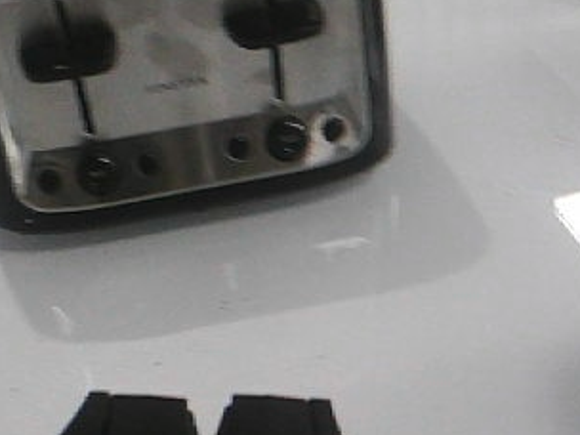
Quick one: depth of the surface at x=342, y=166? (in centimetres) 58.5 centimetres.
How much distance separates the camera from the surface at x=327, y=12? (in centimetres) 53.5 centimetres.
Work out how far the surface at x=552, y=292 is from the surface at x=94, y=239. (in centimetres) 27.2 centimetres.
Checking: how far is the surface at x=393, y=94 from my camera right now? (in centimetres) 71.2 centimetres.
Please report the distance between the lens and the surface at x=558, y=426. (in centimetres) 43.2 centimetres.
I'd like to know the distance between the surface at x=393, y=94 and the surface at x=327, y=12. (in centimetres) 18.8 centimetres.
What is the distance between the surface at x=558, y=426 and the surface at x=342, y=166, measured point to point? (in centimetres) 21.7 centimetres.
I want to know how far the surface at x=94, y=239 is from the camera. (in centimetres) 58.1 centimetres.
